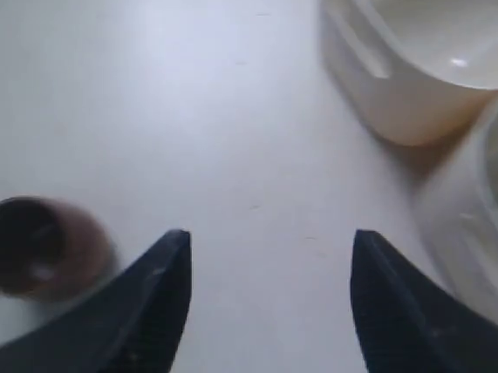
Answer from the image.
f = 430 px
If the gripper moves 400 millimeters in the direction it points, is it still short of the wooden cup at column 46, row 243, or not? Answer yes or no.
no

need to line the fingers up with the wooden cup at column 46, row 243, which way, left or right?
Hmm, left.

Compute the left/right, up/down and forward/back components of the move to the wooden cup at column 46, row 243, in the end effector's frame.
You'd move 177 millimeters to the left, 119 millimeters down and 193 millimeters forward.

